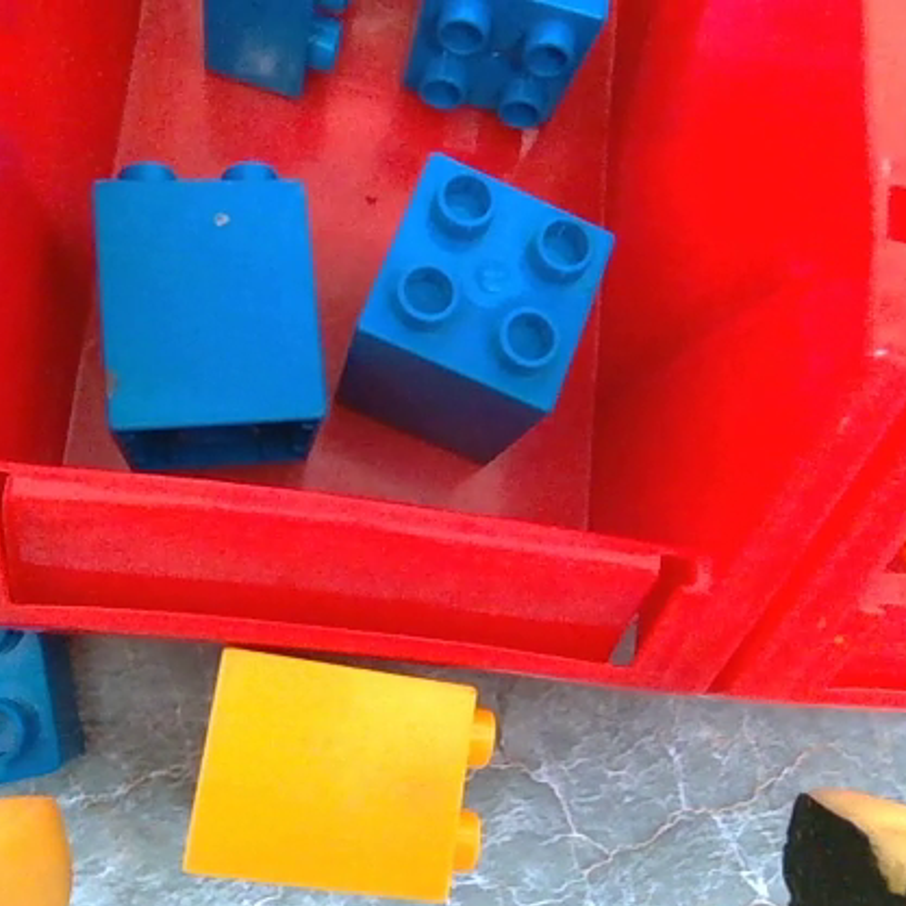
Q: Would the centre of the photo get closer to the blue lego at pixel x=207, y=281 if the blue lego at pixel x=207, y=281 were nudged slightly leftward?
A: No.
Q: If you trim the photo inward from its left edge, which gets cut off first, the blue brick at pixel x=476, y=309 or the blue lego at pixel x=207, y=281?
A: The blue lego.
